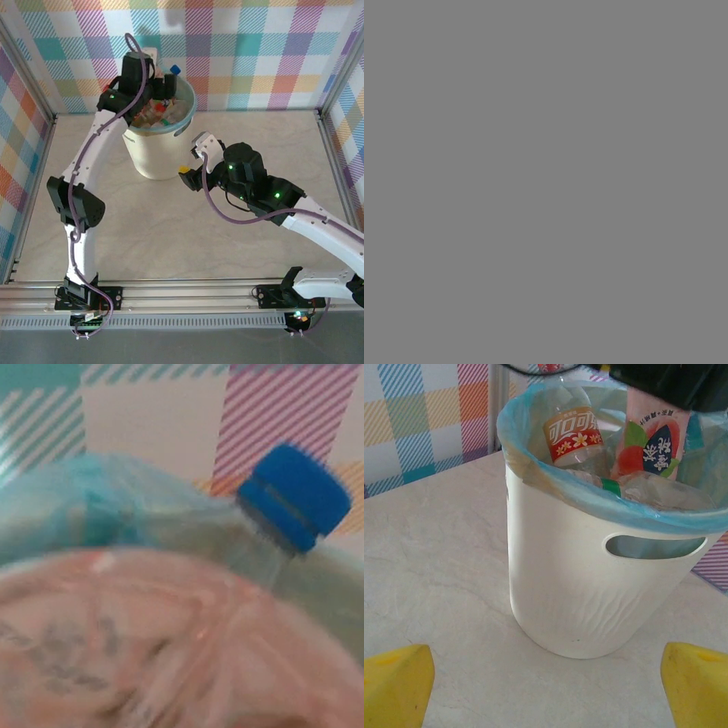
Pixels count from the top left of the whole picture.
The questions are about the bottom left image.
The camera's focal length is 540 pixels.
**Question:** The blue cap at column 294, row 495: how wide in mm? No need to be exact.
**Answer:** 31 mm.

